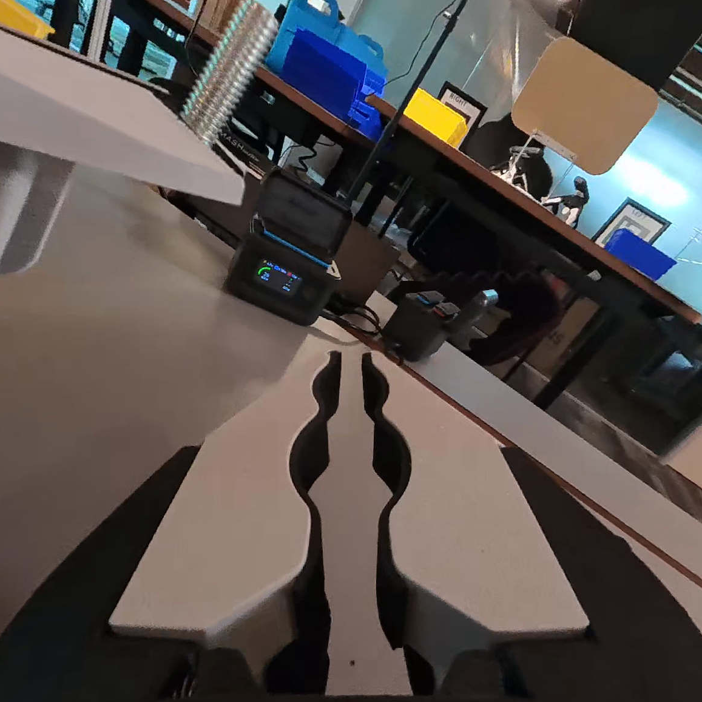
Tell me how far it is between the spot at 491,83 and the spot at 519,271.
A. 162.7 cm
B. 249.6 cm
B
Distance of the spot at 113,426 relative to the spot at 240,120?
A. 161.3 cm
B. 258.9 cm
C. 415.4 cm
B
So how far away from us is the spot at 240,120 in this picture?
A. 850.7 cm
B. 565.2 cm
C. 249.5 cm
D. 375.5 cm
C
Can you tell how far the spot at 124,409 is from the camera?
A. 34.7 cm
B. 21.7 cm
B
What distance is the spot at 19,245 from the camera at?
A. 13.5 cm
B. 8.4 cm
A
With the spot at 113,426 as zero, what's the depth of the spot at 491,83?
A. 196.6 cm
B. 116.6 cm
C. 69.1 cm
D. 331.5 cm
D
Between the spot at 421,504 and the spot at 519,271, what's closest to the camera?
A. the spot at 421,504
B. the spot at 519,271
A
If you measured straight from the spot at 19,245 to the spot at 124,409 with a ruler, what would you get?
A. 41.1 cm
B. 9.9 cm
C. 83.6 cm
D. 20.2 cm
B
